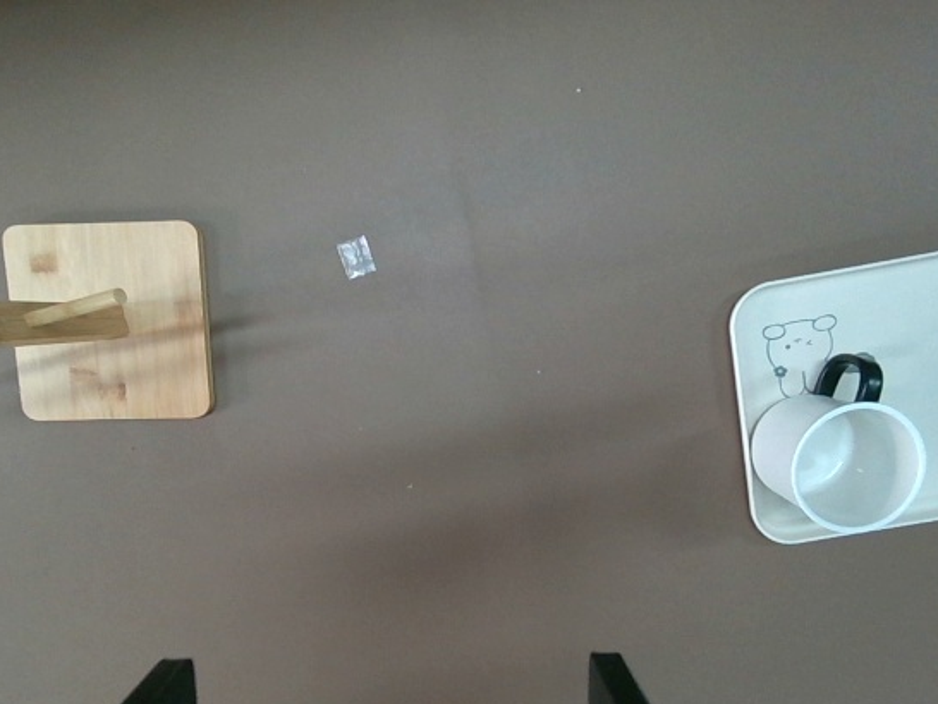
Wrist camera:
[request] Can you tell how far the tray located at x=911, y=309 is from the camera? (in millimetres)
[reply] 530 mm
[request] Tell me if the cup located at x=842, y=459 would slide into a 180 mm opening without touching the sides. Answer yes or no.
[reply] yes
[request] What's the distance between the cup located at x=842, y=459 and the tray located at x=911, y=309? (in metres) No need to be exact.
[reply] 0.13 m
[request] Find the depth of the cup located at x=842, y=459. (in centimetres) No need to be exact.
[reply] 55 cm
